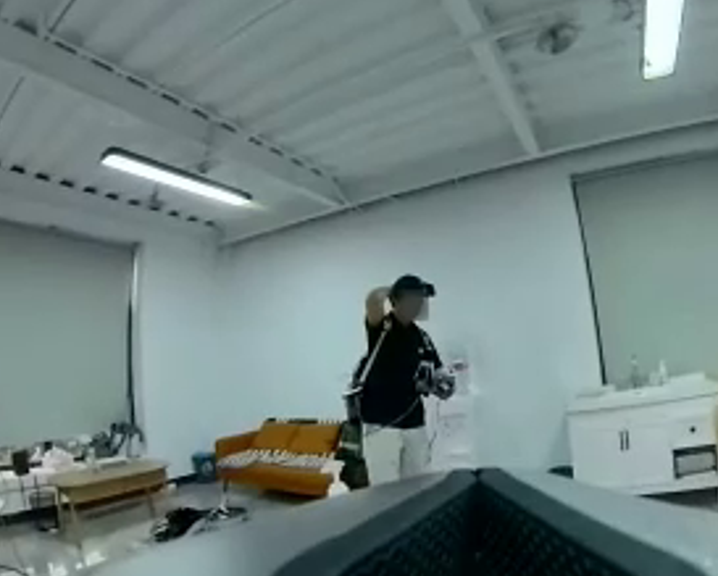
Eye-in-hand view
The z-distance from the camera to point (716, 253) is 2.10 m.
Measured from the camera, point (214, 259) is 4.66 m away.
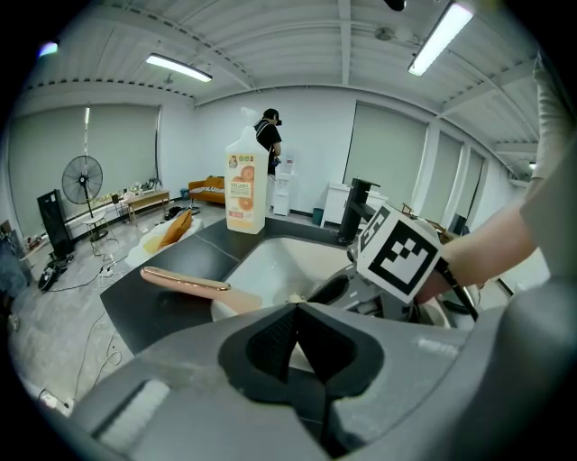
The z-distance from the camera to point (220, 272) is 0.22 m.
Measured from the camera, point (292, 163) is 2.36 m away.
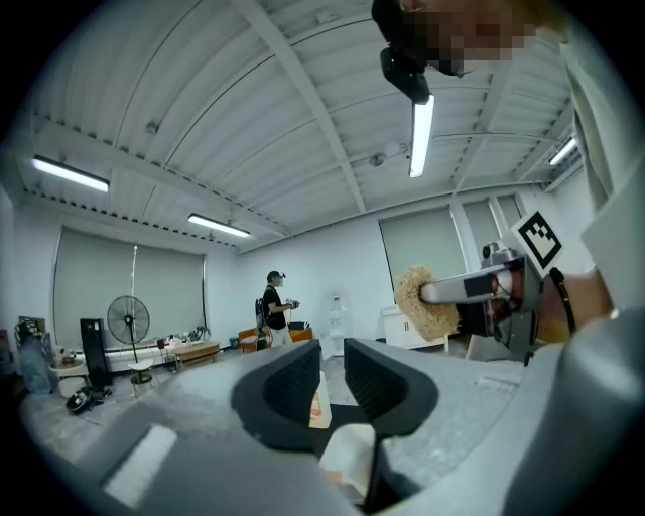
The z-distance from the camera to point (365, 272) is 2.82 m.
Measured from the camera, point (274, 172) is 1.77 m away.
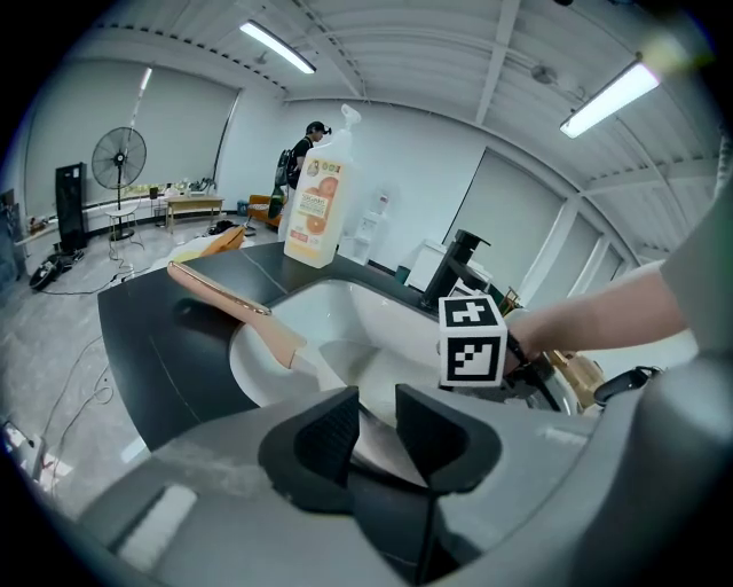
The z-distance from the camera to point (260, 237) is 2.24 m.
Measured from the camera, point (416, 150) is 2.03 m away.
